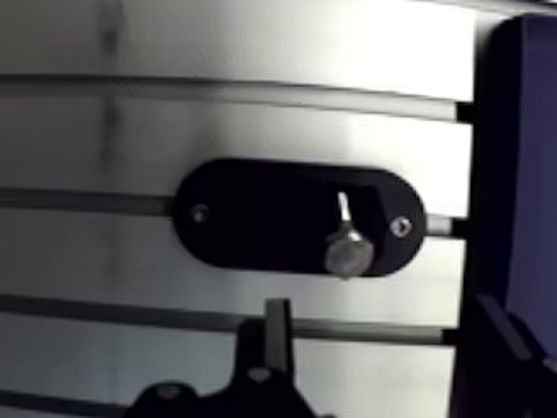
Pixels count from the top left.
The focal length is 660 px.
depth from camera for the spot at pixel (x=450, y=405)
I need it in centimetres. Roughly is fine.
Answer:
Approximately 29 cm
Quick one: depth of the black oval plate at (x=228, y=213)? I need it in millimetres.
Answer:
Approximately 262 mm
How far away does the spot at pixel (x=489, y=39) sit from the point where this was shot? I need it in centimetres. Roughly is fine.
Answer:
Approximately 26 cm
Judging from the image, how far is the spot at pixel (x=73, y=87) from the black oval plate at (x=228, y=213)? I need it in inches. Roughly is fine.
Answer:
Approximately 3 in
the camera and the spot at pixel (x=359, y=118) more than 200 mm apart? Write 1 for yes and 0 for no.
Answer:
1
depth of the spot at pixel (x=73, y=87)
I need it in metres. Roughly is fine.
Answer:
Approximately 0.27 m
